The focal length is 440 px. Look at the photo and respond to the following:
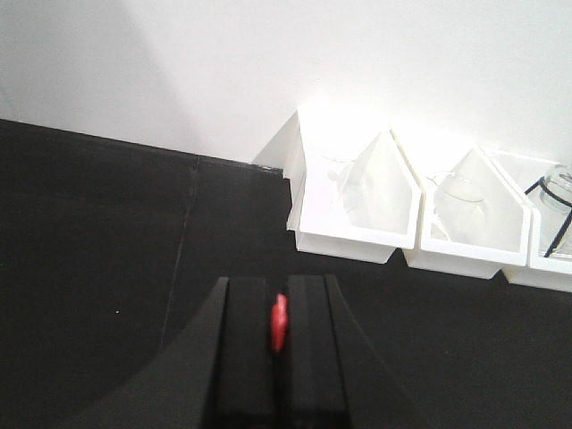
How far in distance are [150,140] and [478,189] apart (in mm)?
511

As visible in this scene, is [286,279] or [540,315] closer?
[286,279]

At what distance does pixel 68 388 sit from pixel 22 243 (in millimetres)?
195

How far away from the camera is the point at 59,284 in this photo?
469 millimetres

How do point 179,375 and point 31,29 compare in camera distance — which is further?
point 31,29

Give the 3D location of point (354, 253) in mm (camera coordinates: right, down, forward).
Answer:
(106, 79, 597)

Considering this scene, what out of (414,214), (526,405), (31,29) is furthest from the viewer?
(31,29)

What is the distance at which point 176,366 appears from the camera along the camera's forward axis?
0.255 feet

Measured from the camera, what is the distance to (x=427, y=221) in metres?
0.576

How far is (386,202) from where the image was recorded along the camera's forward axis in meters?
0.630

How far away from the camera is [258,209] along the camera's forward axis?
65.5 centimetres

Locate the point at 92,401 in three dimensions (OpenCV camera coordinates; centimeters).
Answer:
(-15.8, 17.7, 38.1)

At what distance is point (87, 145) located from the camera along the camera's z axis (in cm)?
69.0

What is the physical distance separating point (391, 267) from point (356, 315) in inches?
4.63

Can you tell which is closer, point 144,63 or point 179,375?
point 179,375

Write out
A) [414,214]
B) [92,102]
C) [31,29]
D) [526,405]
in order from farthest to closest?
1. [92,102]
2. [31,29]
3. [414,214]
4. [526,405]

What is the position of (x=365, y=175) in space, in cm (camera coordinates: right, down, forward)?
(14.6, -3.2, 72.4)

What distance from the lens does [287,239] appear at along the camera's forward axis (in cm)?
61.1

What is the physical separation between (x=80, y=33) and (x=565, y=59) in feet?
2.348

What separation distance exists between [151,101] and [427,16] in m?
0.426

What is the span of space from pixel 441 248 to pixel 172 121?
0.445 metres

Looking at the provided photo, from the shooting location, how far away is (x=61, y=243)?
51.6 cm

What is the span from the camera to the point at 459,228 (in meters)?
0.632
